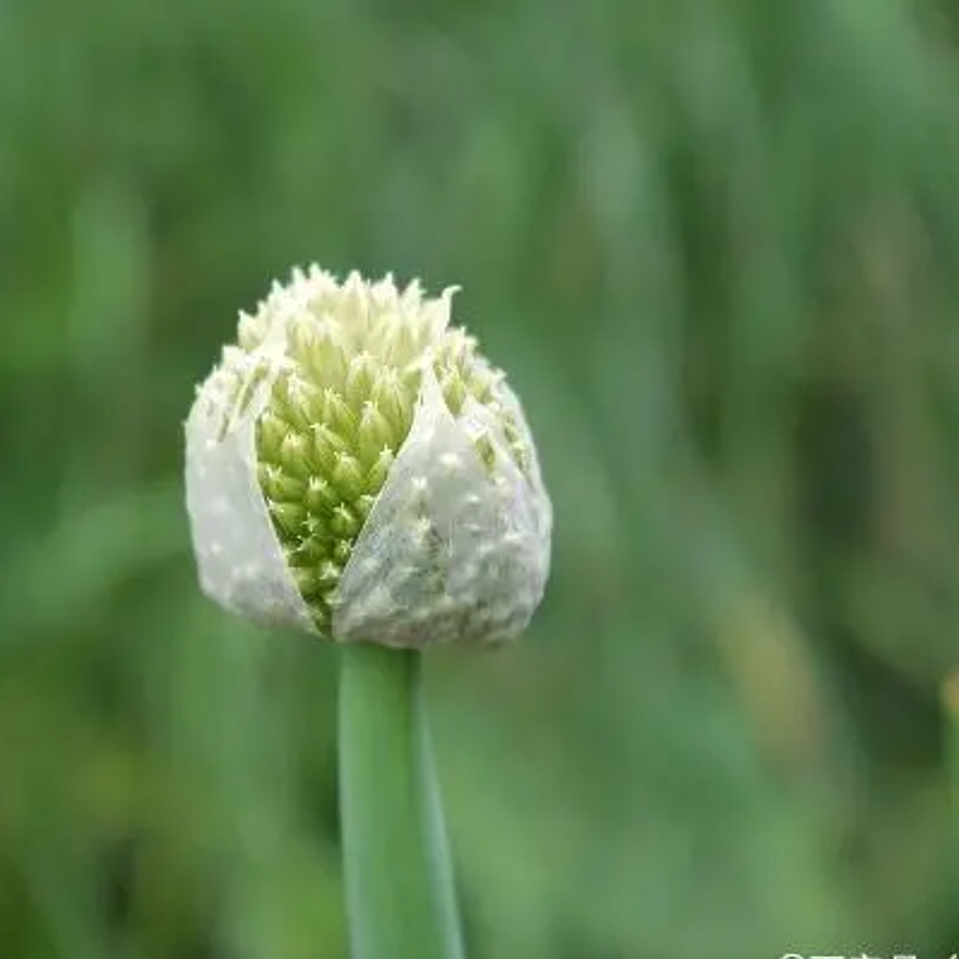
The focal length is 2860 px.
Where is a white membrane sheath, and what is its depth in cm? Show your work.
Position in the image: (448, 537)
Edge pixels: (407, 645), (503, 385)
Size in the image = sqrt((503 - 407)^2 + (645 - 385)^2) = 277 px
Physical size ≈ 2.9 cm
Distance from the camera = focal length * physical size / size in the image = 2860 * 2.9 / 277 = 29.9 cm
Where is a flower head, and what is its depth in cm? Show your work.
Position in the image: (366, 469)
Edge pixels: (241, 316), (505, 638)
Size in the image = sqrt((505 - 241)^2 + (638 - 316)^2) = 416 px
Physical size ≈ 4.4 cm
Distance from the camera = focal length * physical size / size in the image = 2860 * 4.4 / 416 = 30.3 cm
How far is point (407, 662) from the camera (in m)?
0.307
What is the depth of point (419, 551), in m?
0.296
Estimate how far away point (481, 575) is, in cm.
30.0
